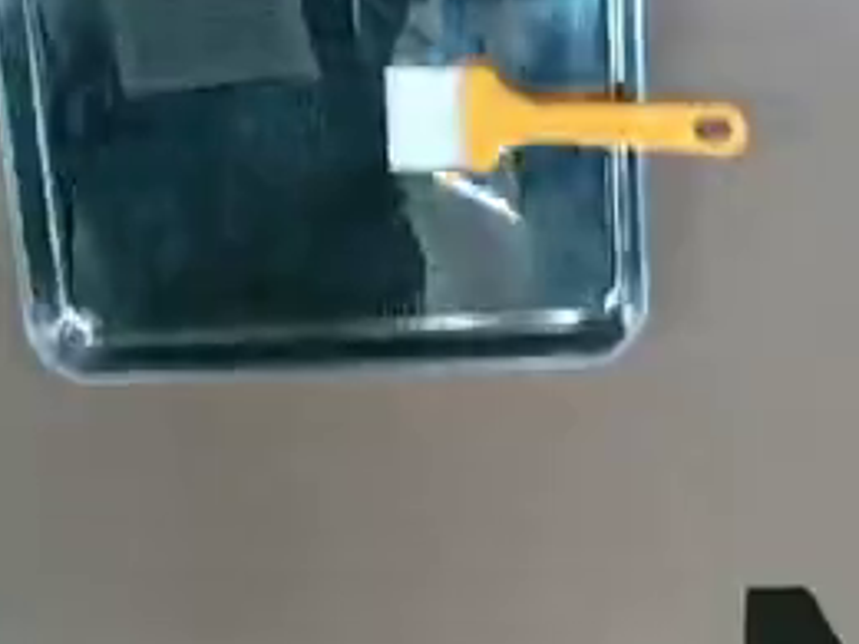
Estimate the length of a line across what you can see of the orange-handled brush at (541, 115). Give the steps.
True size: about 14.6 cm
Edge pixels: (386, 122), (739, 108)
Size in pixels = sqrt((739 - 386)^2 + (122 - 108)^2) = 353 px
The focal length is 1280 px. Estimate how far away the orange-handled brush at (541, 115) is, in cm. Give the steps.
Depth = focal length * true size / size in pixels = 1280 * 14.6 / 353 = 52.9 cm
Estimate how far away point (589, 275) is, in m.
0.55
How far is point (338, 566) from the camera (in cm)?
58.9
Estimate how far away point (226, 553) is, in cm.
59.0
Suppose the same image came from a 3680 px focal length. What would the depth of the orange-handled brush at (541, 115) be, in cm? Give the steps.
Depth = focal length * true size / size in pixels = 3680 * 14.6 / 353 = 152.2 cm
